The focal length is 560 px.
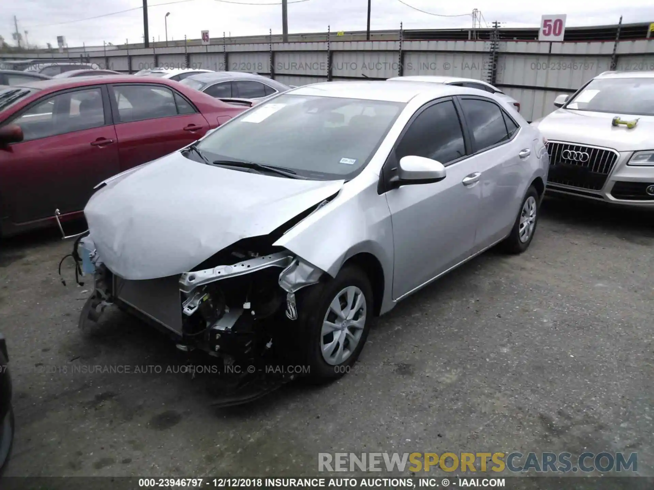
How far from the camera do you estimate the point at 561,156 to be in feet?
21.9

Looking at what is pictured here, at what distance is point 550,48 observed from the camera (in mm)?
13906

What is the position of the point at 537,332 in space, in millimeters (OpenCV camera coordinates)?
(1526, 633, 4055)

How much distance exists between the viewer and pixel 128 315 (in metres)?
3.83

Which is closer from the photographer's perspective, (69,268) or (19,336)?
(19,336)

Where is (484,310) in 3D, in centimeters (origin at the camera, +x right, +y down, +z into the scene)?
(123, 51, 438)

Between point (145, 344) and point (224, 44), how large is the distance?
22.5 meters

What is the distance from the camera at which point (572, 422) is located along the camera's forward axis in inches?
121

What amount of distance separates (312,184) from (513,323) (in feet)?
6.44

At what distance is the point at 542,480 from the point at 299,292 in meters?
1.50

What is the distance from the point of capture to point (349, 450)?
9.22ft

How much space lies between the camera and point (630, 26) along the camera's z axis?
850 inches

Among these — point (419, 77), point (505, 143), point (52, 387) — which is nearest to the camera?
point (52, 387)

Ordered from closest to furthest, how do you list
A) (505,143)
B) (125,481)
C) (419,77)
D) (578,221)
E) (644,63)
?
(125,481)
(505,143)
(578,221)
(419,77)
(644,63)

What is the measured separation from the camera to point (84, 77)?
19.7ft

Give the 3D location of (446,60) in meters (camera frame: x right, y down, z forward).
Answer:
(3.42, -5.30, 16.03)

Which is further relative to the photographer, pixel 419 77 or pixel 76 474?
pixel 419 77

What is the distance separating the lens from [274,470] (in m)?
2.67

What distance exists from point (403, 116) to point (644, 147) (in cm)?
377

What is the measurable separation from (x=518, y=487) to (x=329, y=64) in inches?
727

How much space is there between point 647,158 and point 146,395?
5.66 m

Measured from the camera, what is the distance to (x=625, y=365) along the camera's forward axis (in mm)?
3646

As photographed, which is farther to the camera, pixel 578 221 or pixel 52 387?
pixel 578 221
